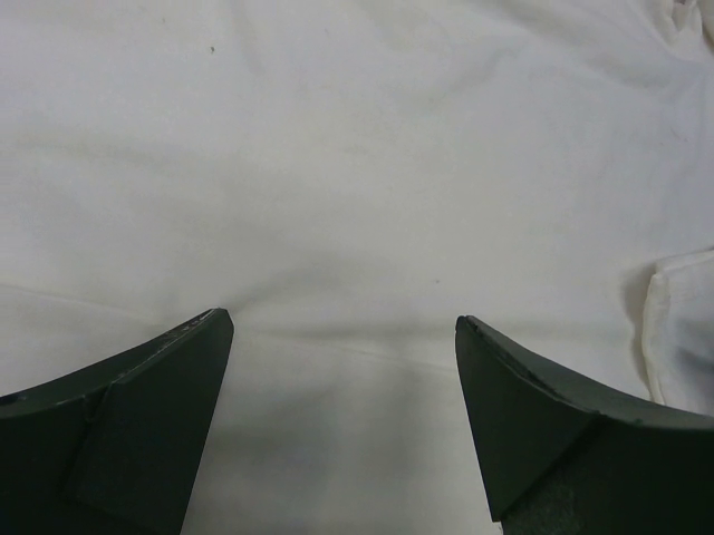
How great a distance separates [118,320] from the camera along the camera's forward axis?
5.41 inches

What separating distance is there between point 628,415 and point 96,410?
0.09 m

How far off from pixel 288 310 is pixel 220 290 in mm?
25

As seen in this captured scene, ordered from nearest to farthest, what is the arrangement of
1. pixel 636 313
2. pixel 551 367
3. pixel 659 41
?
pixel 551 367 < pixel 636 313 < pixel 659 41

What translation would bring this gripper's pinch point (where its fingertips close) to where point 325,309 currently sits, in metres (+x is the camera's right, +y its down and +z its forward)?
(-0.006, -0.003, 0.019)

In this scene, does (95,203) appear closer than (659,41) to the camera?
Yes

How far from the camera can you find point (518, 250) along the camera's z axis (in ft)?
0.71

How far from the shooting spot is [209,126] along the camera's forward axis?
0.526 ft

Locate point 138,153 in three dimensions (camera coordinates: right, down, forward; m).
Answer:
(-0.073, -0.041, 0.148)

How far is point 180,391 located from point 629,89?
327 mm

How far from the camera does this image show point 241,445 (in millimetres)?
147

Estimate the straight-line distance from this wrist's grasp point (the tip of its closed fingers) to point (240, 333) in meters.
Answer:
0.04

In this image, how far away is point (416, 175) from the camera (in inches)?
7.77

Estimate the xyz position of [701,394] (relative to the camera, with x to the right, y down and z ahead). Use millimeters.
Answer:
(214, 75, 267)

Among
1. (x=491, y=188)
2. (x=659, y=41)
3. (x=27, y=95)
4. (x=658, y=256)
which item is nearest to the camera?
(x=27, y=95)

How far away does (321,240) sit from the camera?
0.565ft

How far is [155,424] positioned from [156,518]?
0.02 m

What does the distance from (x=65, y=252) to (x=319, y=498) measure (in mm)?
118

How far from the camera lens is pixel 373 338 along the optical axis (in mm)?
175

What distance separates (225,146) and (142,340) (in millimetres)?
75

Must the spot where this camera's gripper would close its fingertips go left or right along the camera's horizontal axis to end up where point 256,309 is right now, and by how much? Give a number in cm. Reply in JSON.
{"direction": "left", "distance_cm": 3.0}

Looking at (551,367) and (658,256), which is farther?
(658,256)

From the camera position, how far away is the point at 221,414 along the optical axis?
146mm

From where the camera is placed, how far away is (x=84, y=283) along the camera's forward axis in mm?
135

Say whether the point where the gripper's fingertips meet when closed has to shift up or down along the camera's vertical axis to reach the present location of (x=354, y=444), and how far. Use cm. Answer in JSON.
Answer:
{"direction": "down", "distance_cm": 4.7}

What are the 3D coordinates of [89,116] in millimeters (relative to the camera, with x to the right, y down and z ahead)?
(-87, -52, 143)

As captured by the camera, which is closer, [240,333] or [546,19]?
[240,333]
